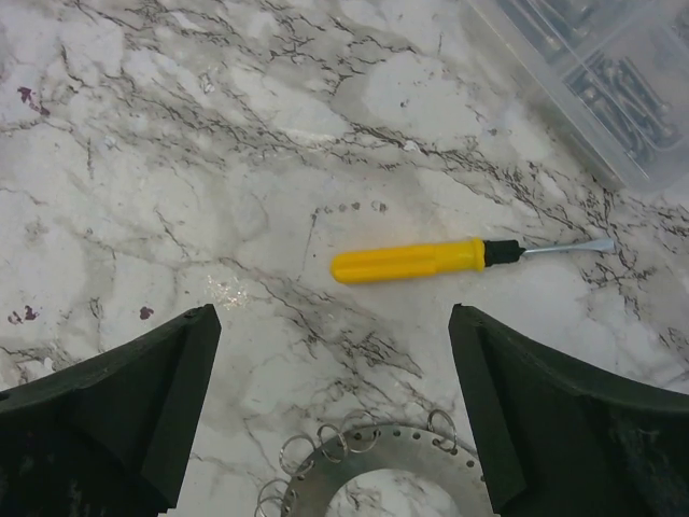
> Locate the yellow screwdriver with one point.
409,260
> distance camera the spot at 261,306
Approximately 25.0 centimetres
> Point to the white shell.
Not in the image
